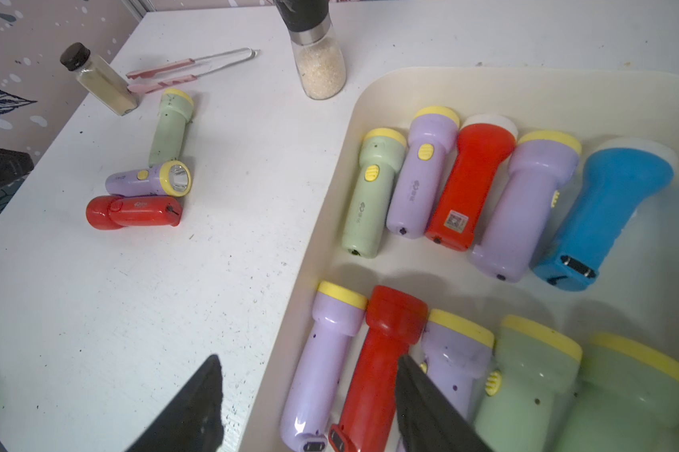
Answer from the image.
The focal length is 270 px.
How much should the claw move across and up or down to aim at the blue flashlight at (607, 210), in m? Roughly is fine. Answer in JSON. Use signs: + is left and down.
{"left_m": -0.22, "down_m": 0.00}

Along the approach direction, how far must the gripper still advance to reach the blue flashlight at (607, 210), in m? Roughly is fine. Answer in JSON.
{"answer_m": 0.12}

